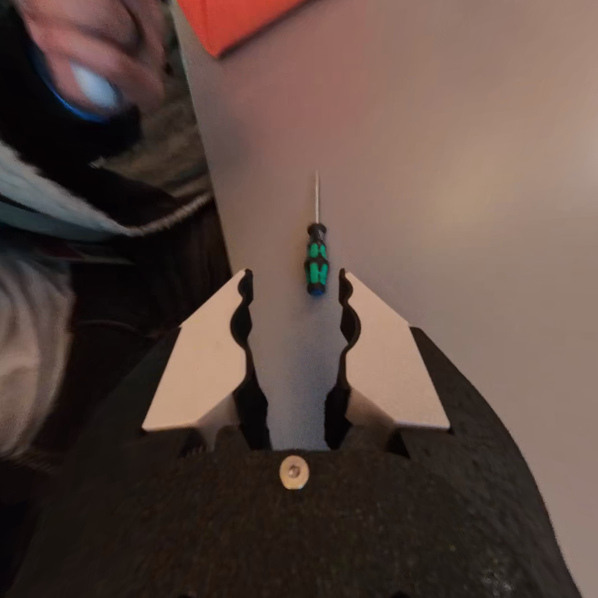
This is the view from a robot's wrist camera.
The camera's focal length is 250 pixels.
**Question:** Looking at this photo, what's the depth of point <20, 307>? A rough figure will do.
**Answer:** Around 23 centimetres.

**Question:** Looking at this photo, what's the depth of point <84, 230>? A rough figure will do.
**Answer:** Around 31 centimetres.

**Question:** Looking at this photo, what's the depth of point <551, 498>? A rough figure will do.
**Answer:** Around 13 centimetres.

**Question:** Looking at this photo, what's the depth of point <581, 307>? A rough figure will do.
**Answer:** Around 16 centimetres.

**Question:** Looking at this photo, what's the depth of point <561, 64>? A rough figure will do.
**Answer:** Around 23 centimetres.

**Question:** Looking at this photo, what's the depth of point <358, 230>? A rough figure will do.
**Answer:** Around 23 centimetres.

